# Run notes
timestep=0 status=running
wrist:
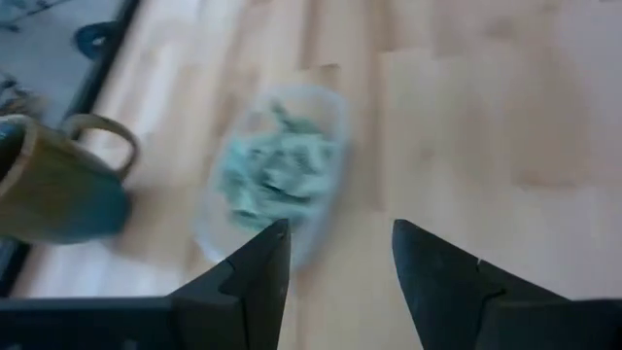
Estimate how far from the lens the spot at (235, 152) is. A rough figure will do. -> about 24 cm
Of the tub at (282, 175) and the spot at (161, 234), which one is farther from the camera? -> the spot at (161, 234)
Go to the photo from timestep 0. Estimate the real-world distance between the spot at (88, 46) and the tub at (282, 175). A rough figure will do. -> about 47 cm
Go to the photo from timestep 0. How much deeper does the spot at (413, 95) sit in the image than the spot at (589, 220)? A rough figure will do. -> about 8 cm
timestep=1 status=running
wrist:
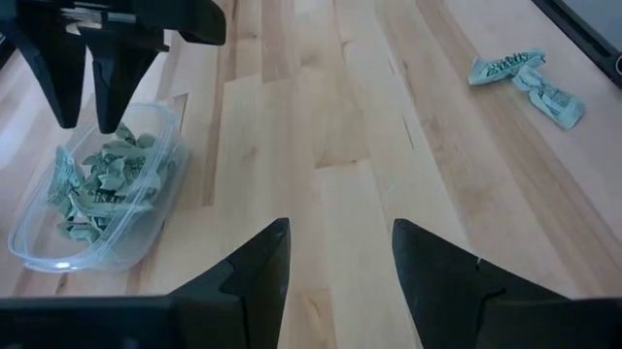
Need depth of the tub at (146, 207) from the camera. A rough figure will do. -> about 23 cm
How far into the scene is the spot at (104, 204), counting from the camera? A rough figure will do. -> about 24 cm
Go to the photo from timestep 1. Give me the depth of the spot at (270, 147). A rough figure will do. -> about 28 cm
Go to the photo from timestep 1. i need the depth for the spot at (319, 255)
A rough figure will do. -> about 21 cm
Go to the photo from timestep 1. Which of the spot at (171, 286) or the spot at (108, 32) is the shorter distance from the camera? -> the spot at (108, 32)
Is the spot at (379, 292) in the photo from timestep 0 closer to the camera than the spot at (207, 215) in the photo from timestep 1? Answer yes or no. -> yes
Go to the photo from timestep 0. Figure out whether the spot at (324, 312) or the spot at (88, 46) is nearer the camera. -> the spot at (324, 312)
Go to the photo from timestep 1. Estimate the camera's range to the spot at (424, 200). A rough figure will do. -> about 22 cm
